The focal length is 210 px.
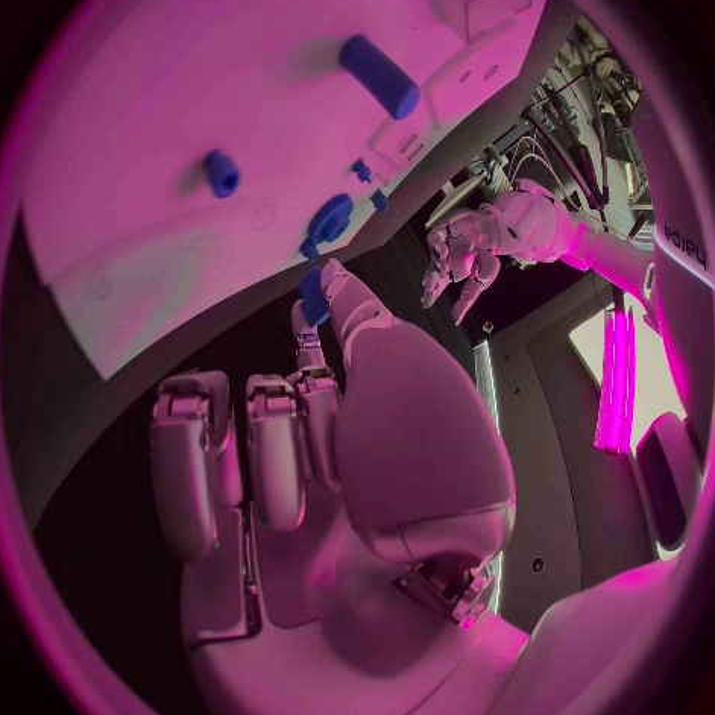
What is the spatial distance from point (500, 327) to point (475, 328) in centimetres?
36.5

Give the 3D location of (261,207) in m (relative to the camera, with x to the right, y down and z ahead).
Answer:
(-0.072, -0.091, 0.128)

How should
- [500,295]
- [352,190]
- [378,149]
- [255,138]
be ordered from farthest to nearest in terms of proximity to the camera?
[500,295], [352,190], [378,149], [255,138]

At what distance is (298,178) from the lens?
0.13 m

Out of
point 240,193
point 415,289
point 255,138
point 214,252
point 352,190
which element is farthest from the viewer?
point 415,289

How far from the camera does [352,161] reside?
16.1cm

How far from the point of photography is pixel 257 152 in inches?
3.28

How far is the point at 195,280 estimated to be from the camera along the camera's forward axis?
12.7 centimetres

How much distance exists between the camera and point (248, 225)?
0.13 m

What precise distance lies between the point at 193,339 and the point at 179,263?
136mm

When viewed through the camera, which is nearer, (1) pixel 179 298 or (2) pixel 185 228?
(2) pixel 185 228

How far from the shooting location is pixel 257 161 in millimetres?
89

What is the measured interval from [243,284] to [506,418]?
214.0 centimetres

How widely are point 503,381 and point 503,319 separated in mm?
961

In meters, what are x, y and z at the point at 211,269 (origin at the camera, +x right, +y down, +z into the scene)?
(-0.119, -0.058, 0.136)

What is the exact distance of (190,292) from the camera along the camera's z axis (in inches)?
5.19

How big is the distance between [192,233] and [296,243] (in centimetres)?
14.7

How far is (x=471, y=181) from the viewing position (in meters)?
1.09

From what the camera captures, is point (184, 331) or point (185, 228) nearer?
point (185, 228)

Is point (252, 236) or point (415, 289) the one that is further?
point (415, 289)

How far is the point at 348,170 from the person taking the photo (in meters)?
0.17

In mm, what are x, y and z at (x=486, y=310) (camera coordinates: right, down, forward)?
(1823, -528, 2530)

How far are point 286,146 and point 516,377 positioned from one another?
2.44 metres
